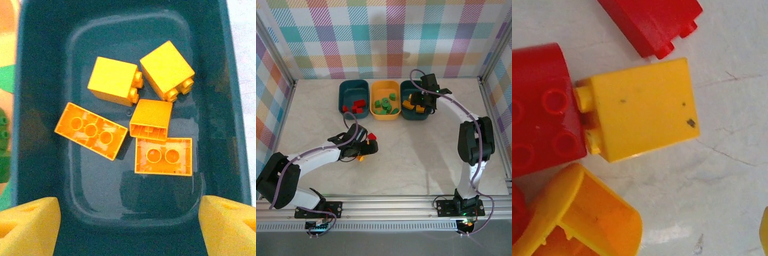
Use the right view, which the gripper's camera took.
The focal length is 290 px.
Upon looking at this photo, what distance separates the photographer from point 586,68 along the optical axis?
12.7 centimetres

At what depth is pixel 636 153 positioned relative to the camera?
10.5 centimetres

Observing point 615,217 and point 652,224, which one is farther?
point 652,224

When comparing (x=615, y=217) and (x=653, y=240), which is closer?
(x=615, y=217)

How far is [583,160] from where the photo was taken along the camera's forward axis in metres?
0.130

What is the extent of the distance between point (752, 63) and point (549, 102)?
11.5 cm

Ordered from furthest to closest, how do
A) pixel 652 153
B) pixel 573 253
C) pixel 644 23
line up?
pixel 652 153 → pixel 644 23 → pixel 573 253

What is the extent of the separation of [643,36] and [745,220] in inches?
4.65

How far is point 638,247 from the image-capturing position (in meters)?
0.102

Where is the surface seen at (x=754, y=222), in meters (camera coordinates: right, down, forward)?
(0.065, 0.054, 0.171)

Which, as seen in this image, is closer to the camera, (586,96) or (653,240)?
(586,96)

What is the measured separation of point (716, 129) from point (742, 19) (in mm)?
61

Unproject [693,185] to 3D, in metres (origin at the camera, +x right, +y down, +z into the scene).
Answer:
(0.028, 0.030, 0.154)

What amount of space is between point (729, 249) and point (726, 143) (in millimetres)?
60

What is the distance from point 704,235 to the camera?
15.9 cm

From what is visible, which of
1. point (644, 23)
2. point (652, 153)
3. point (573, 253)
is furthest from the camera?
point (652, 153)

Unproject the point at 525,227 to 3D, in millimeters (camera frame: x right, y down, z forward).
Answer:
(-40, 35, 100)

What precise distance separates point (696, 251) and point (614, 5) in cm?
13.0

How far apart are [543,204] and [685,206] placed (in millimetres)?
78

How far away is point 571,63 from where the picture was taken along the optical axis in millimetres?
124

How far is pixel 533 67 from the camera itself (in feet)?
0.330

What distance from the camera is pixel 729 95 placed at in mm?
156

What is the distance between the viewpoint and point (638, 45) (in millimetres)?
129
